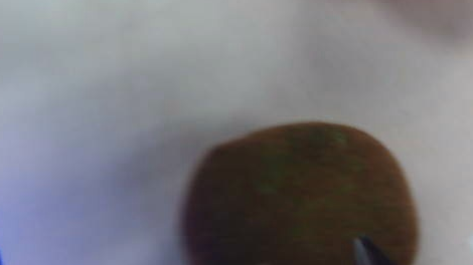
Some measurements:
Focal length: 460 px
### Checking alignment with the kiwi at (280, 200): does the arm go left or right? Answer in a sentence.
To bring the tool in line with the kiwi at (280, 200), nudge it right.

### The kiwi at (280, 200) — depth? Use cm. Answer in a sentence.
Measured from the camera, the kiwi at (280, 200) is 12.5cm away.

